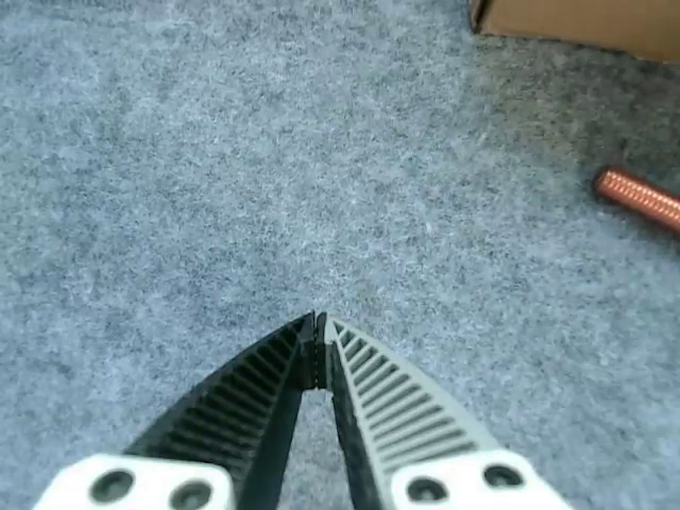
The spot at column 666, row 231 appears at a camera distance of 140 millimeters.
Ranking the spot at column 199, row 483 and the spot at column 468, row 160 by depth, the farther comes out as the spot at column 468, row 160.
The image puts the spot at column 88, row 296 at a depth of 144 millimeters.
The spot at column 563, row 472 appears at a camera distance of 134 millimeters.
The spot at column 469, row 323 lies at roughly 139 millimeters from the camera.
